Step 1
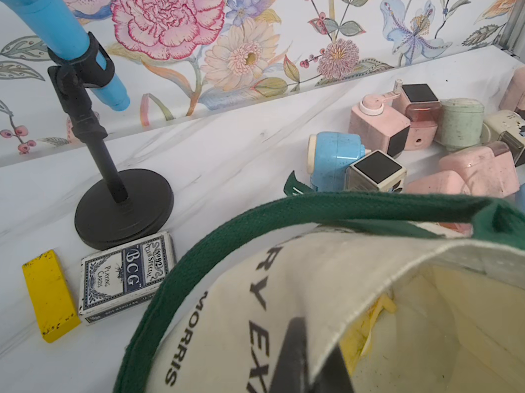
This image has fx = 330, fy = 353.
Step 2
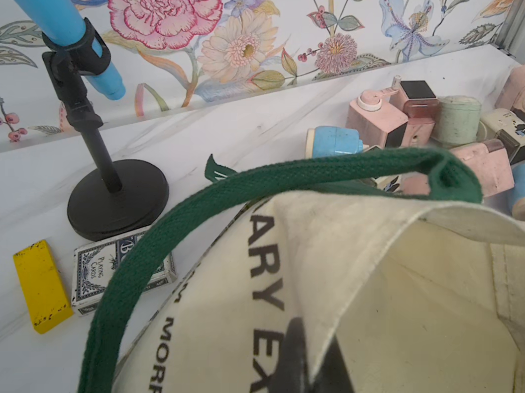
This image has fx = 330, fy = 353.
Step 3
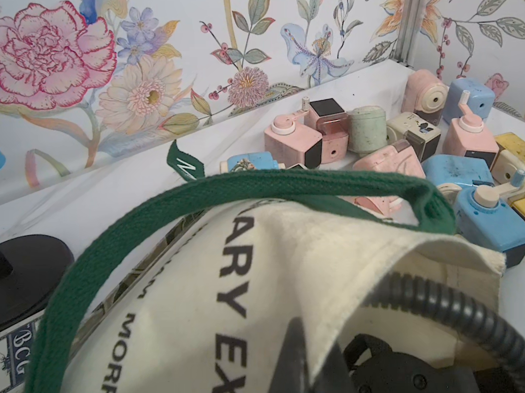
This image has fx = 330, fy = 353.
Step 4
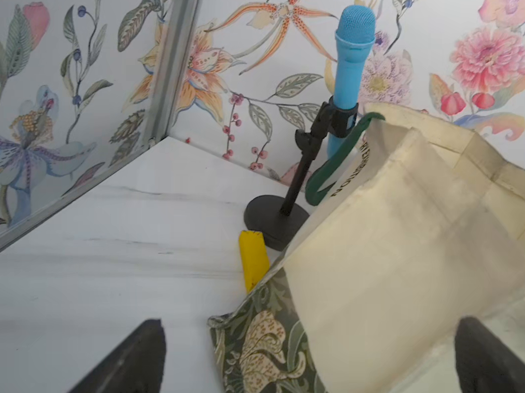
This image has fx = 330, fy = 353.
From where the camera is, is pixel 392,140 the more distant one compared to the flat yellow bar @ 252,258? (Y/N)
N
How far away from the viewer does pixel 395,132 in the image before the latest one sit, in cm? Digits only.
50.2
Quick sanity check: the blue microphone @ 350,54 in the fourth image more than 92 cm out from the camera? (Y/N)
N
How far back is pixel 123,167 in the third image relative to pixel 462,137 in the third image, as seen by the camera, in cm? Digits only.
9.0
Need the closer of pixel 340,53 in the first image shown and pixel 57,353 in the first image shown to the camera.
pixel 57,353 in the first image shown
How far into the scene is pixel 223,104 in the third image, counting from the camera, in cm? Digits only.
63.4
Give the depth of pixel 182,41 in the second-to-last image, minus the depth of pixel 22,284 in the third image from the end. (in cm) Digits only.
14.5
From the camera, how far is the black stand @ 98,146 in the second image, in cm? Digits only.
37.6
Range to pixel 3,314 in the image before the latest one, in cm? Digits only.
37.8
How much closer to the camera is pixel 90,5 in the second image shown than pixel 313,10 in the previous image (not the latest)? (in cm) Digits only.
17.6
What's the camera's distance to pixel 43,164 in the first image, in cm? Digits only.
52.2
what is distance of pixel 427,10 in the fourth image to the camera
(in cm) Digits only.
48.4
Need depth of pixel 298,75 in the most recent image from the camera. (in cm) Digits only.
57.9
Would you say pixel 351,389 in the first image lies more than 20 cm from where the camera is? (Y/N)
N
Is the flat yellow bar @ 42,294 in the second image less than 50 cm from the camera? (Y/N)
Y
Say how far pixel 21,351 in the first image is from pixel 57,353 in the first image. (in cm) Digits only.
3.4
